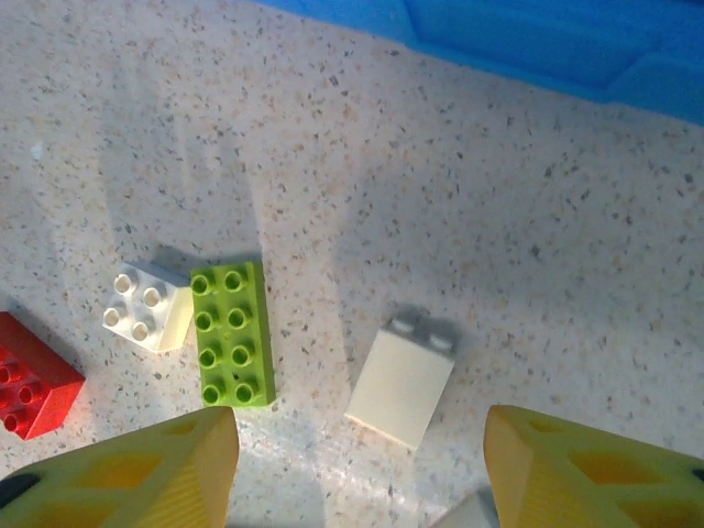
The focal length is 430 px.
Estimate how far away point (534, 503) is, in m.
0.069
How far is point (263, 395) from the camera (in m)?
0.184
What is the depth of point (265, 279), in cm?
19.5
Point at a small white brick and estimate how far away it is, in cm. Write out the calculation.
Location: (409, 365)
Edges: (380, 432), (421, 335)
Apparent size = sqrt((421 - 380)^2 + (432 - 335)^2) = 105 px
Real size ≈ 4.1 cm
Distance from the camera = focal length * real size / apparent size = 430 * 4.1 / 105 = 16.8 cm
